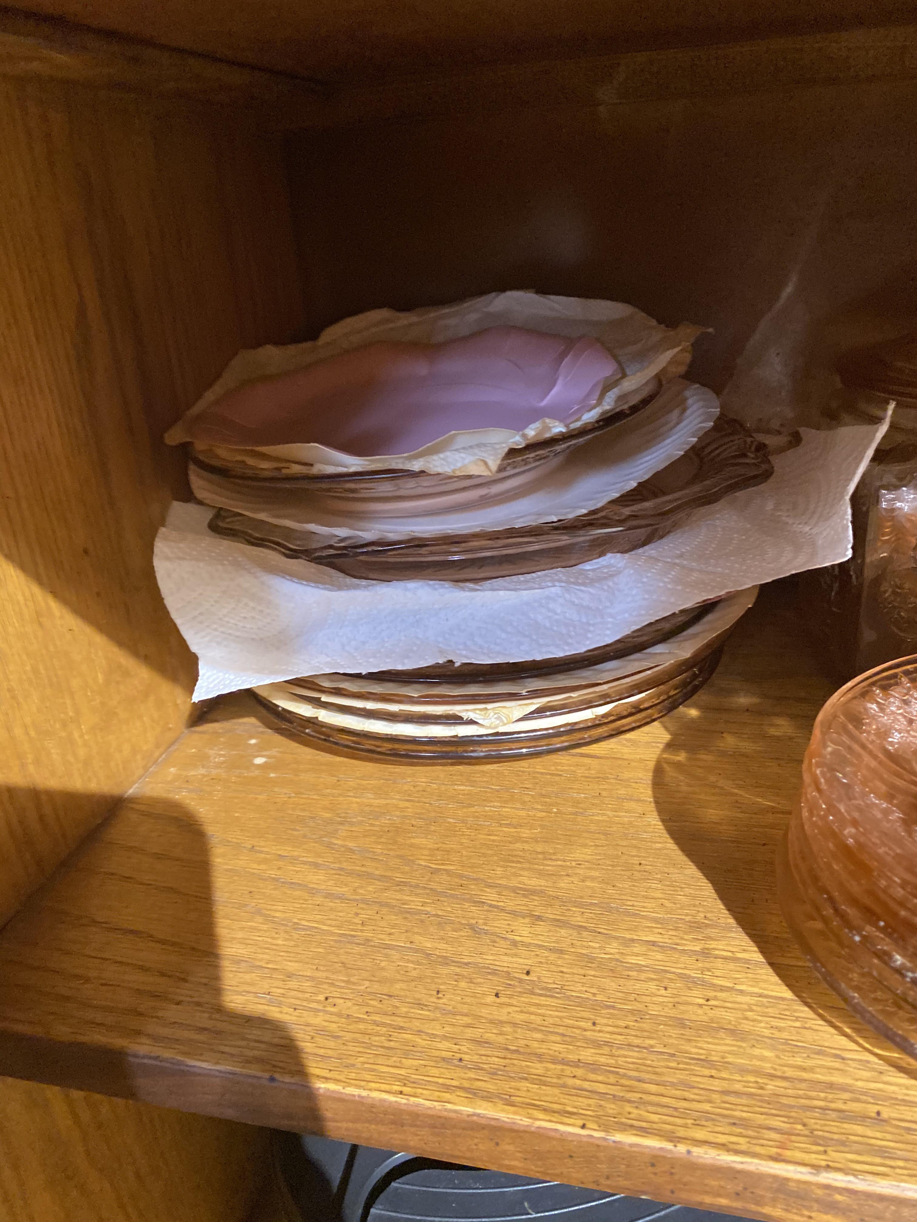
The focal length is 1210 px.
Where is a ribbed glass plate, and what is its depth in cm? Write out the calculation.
Pixel: (547, 539)
Endpoints: (219, 534), (772, 471)
Size in the image = sqrt((772 - 219)^2 + (534 - 471)^2) = 557 px
Actual size ≈ 23.2 cm
Distance from the camera = focal length * actual size / size in the image = 1210 * 23.2 / 557 = 50.4 cm
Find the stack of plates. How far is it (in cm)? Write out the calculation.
Pixel: (488, 524)
Endpoints: (214, 529), (772, 471)
Size in the image = sqrt((772 - 214)^2 + (529 - 471)^2) = 561 px
Actual size ≈ 23.4 cm
Distance from the camera = focal length * actual size / size in the image = 1210 * 23.4 / 561 = 50.5 cm
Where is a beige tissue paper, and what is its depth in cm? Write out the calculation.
Pixel: (498, 614)
Endpoints: (185, 633), (850, 525)
Size in the image = sqrt((850 - 185)^2 + (633 - 525)^2) = 674 px
Actual size ≈ 26.7 cm
Distance from the camera = focal length * actual size / size in the image = 1210 * 26.7 / 674 = 47.9 cm
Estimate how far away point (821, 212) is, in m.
0.604
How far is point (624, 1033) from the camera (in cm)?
38.9
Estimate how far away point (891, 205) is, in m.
0.589
